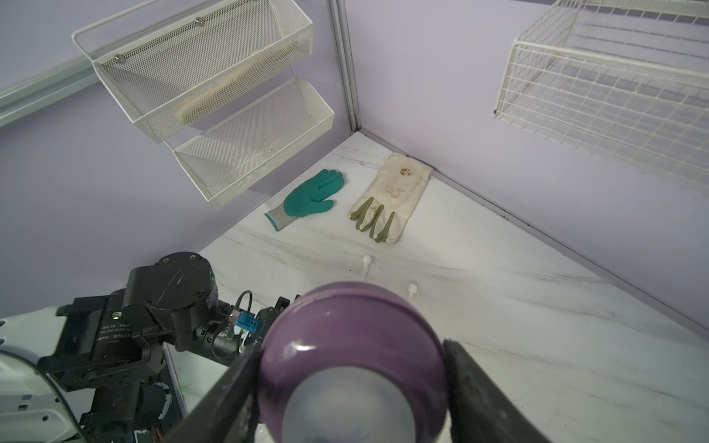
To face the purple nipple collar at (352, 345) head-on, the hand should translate 0.0 inches to the right and 0.9 inches up.
